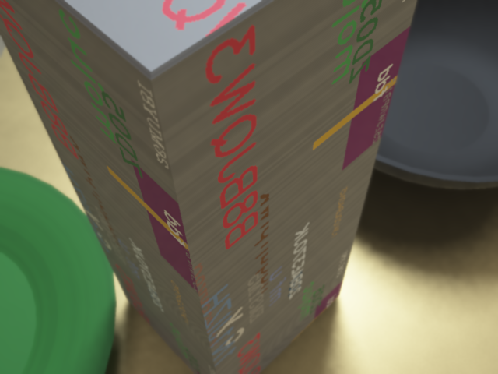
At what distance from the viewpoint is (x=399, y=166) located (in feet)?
0.911

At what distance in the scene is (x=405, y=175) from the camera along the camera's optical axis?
28.4cm

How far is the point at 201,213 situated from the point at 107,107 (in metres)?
0.032

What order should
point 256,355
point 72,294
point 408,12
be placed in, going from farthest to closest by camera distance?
point 72,294 → point 256,355 → point 408,12

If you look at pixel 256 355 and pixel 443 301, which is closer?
pixel 256 355

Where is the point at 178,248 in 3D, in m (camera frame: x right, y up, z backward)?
(-0.018, -0.015, -0.147)

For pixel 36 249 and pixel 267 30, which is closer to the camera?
pixel 267 30

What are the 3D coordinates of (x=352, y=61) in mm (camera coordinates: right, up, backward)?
(25, 30, -141)

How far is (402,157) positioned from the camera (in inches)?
13.23

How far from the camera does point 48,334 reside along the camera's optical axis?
10.99 inches

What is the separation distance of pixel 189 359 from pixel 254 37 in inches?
7.17

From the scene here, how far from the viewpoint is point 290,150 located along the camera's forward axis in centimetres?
14.7

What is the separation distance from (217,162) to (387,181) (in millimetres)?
226

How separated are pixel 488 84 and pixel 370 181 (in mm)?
106

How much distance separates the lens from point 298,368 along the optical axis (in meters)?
0.275

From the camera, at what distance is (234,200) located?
142mm

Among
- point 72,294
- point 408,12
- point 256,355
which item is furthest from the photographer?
point 72,294

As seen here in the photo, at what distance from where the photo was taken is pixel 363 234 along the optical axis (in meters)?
0.314

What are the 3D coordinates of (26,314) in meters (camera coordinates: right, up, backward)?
(-0.109, -0.063, -0.289)

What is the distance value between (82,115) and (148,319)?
0.162 meters

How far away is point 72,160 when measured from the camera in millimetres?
182

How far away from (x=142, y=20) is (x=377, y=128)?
102mm

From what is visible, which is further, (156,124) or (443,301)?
(443,301)
